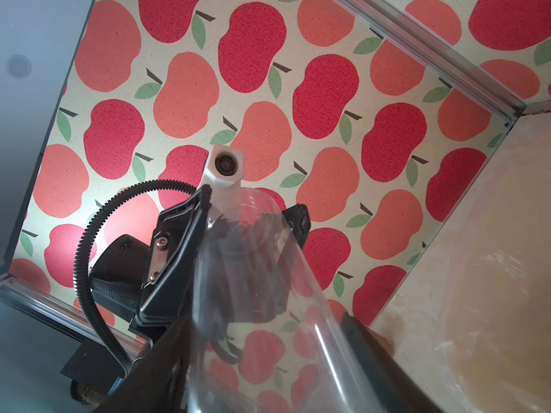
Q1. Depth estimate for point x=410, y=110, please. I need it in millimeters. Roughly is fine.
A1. 561

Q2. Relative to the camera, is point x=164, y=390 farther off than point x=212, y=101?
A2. no

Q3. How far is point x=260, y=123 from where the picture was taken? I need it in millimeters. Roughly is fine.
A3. 556

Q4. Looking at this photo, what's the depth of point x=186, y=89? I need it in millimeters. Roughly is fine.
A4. 534

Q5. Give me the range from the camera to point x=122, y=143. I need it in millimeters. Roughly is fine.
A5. 557

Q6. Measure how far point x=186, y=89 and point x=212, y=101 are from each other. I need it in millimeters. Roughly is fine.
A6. 67

